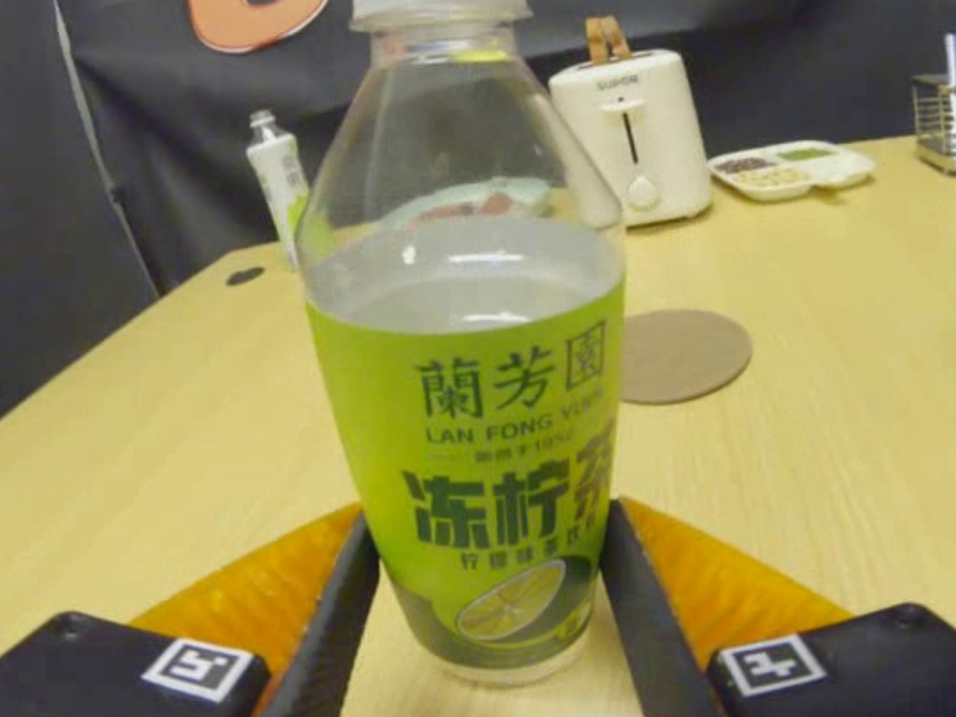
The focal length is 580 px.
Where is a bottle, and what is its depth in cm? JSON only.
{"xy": [457, 238], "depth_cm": 8.9}
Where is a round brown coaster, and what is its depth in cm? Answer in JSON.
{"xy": [681, 345], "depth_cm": 30.1}
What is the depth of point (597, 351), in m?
0.098
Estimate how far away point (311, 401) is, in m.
0.343
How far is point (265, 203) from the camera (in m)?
0.885
